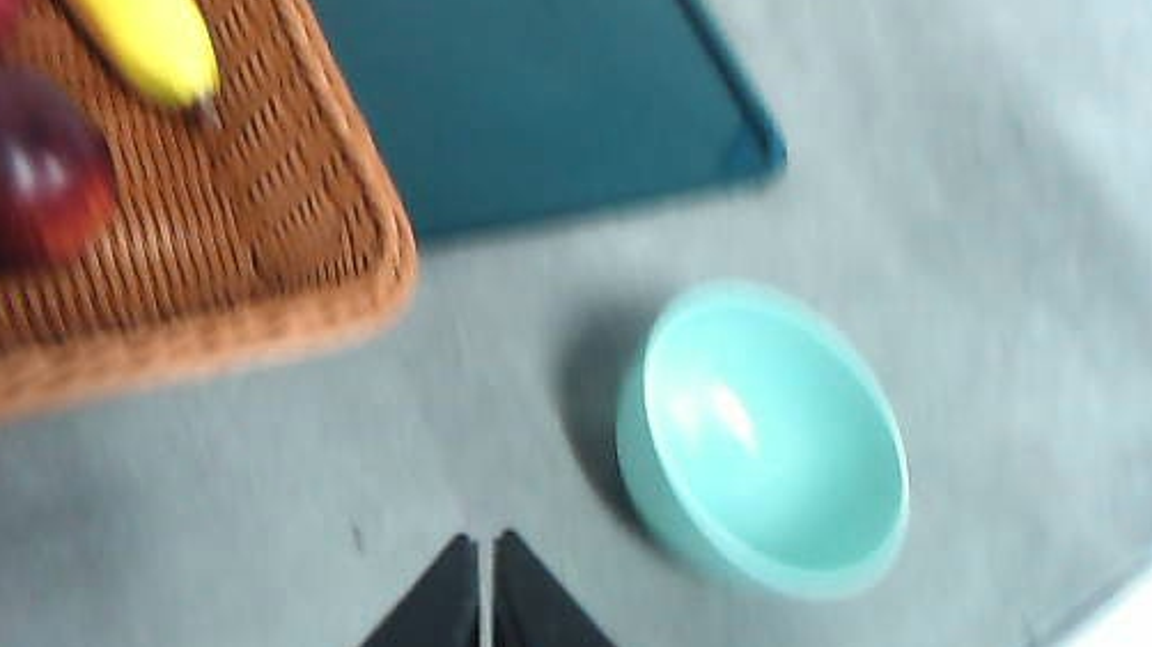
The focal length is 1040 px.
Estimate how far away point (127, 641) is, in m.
0.31
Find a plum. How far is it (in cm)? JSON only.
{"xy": [8, 168], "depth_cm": 29.4}
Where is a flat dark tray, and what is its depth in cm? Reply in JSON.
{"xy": [528, 72], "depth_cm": 50.4}
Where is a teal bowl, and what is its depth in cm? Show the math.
Position in the image: (763, 437)
Endpoints: (619, 397), (908, 478)
Span in pixels = sqrt((908 - 619)^2 + (478 - 397)^2) = 300 px
True span ≈ 12.2 cm
Depth = focal length * true span / span in pixels = 1040 * 12.2 / 300 = 42.3 cm
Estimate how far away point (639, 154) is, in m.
0.51
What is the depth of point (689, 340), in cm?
44.0
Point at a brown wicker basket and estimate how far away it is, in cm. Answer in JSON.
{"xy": [267, 253], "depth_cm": 37.8}
